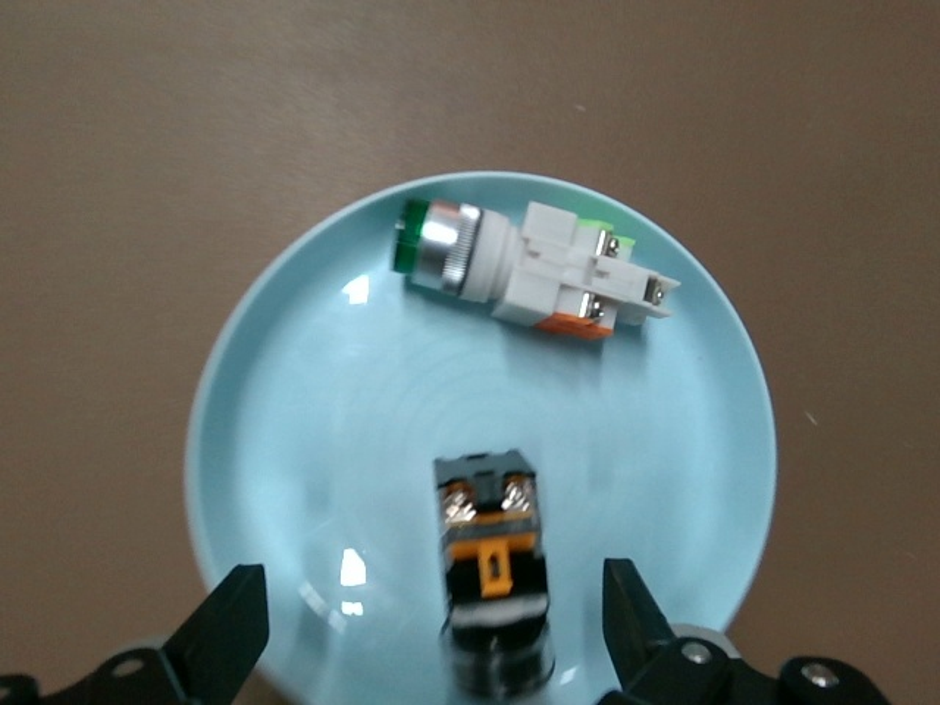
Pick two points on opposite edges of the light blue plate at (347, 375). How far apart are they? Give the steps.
Physical span: about 18.6 cm
Edge pixels: (188, 439), (774, 439)
Apparent span = 774 - 188 = 586 px
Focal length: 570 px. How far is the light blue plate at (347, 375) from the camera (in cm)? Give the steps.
Depth = focal length * physical span / apparent span = 570 * 18.6 / 586 = 18.1 cm
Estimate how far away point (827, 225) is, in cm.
20.8
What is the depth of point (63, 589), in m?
0.182
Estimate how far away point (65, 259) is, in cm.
18.2
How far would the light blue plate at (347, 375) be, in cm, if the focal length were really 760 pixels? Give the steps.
Depth = focal length * physical span / apparent span = 760 * 18.6 / 586 = 24.1 cm
